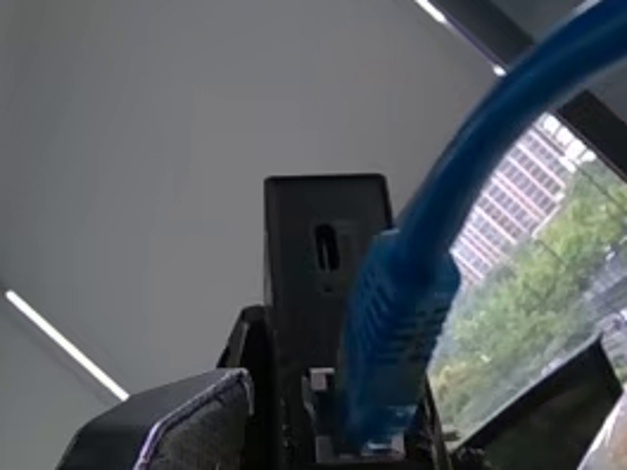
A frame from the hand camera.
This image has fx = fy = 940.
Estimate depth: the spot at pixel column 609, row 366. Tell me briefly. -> I'd estimate 89.7 centimeters.
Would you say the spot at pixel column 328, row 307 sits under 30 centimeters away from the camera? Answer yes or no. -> yes
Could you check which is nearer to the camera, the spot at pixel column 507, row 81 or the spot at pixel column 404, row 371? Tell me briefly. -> Looks like the spot at pixel column 507, row 81.
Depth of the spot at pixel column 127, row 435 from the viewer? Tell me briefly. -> The camera is 7.8 centimeters from the spot at pixel column 127, row 435.
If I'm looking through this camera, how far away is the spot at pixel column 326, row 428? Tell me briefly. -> Somewhere near 12.3 centimeters.
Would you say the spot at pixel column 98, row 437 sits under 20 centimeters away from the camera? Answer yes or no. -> yes
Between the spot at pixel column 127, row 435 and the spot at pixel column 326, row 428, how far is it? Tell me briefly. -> Roughly 4.9 centimeters.
